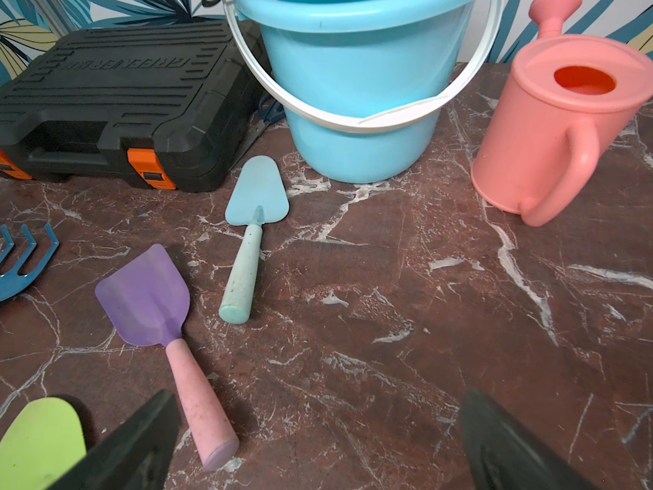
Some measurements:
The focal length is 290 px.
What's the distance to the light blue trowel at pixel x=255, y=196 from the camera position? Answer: That's 33.8 centimeters.
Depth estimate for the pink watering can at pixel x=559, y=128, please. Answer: Roughly 23.0 centimeters.
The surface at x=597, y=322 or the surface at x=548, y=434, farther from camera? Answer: The surface at x=597, y=322 lies farther out.
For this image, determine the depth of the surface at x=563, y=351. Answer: Roughly 24.2 centimeters.
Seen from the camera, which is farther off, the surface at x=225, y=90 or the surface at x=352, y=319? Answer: the surface at x=225, y=90
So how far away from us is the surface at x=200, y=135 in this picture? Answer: Around 31.1 centimeters.
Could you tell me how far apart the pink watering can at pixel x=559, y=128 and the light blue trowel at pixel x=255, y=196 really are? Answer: About 28.5 centimeters apart.
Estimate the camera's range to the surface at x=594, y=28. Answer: Approximately 41.8 centimeters.
